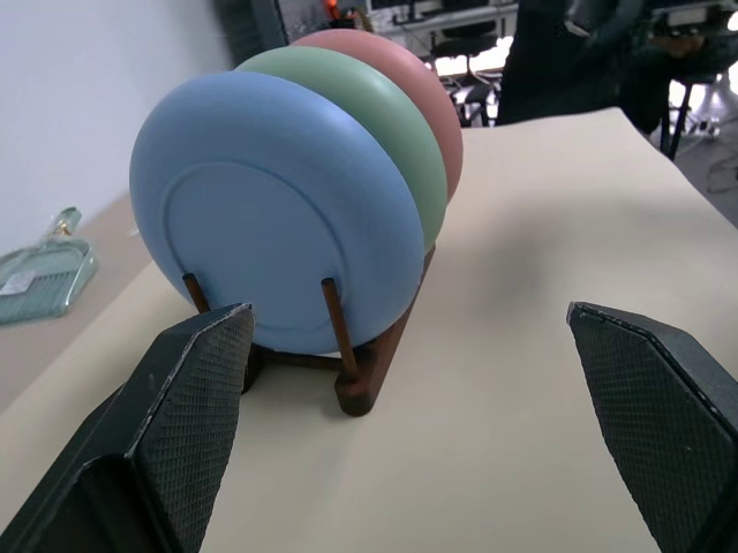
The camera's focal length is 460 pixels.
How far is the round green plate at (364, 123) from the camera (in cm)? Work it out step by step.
True size ≈ 13.4 cm
Opposite edges: (287, 48), (446, 201)
Apparent size = √((446 - 287)² + (201 - 48)²) = 221 px
Depth = focal length × true size / apparent size = 460 × 13.4 / 221 = 27.9 cm
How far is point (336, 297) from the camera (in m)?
0.246
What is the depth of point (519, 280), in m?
0.366
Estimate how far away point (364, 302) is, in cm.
25.1
